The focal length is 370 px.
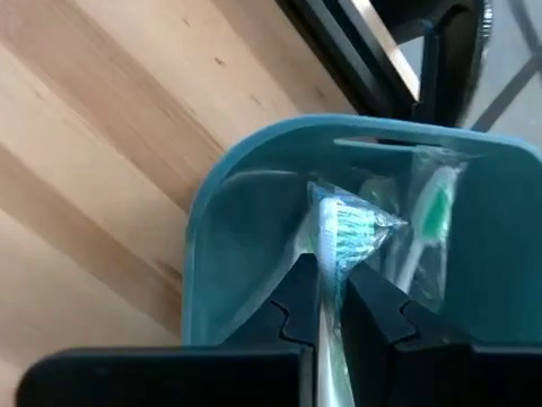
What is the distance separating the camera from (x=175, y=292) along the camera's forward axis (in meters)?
0.165

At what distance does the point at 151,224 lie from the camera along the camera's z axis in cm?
15.8

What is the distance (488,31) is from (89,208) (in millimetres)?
183

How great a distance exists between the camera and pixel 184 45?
0.504 ft

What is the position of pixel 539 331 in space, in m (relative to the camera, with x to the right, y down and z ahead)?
(0.111, 0.053, 0.141)

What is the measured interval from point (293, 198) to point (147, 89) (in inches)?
3.07

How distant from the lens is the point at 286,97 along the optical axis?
17.2 cm

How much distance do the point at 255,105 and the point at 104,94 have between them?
6.2 centimetres

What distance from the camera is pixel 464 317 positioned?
0.535ft

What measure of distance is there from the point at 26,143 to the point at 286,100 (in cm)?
10.6

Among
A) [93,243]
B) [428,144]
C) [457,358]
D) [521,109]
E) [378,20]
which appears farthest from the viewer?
[521,109]

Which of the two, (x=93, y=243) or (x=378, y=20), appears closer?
(x=93, y=243)

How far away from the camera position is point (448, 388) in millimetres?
39

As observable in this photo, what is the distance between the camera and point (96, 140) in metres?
0.147

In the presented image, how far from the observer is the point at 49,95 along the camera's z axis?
140mm

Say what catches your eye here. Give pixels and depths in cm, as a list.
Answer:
- teal bin (504,249): 14.8 cm

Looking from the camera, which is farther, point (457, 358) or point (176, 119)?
point (176, 119)

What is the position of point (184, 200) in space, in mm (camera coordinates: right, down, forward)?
(-37, -1, 161)
